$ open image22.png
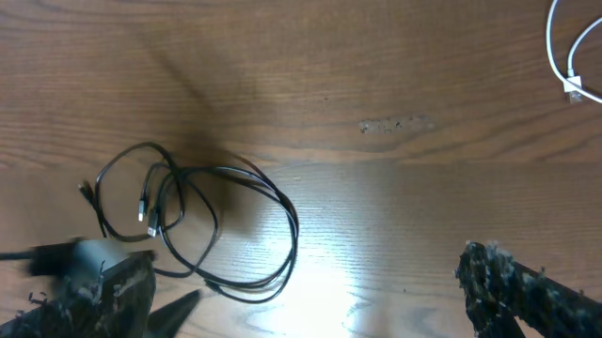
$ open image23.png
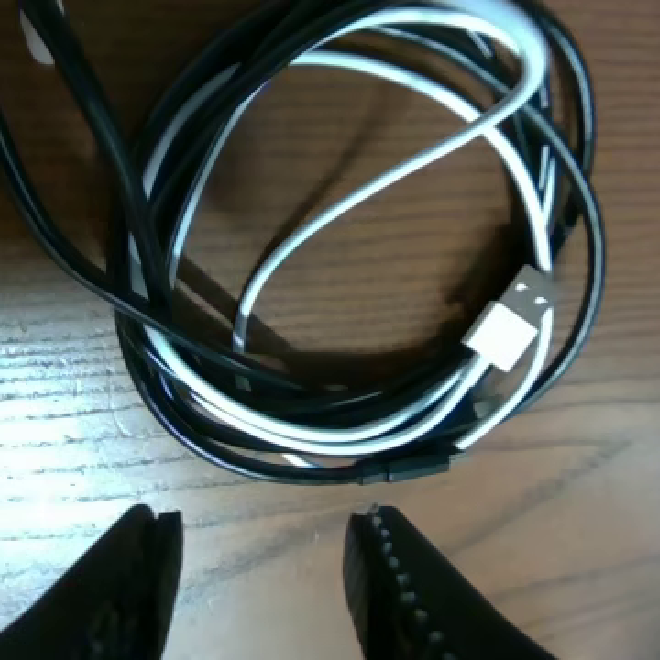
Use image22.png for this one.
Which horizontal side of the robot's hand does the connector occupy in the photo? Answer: right
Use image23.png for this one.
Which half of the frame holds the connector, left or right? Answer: right
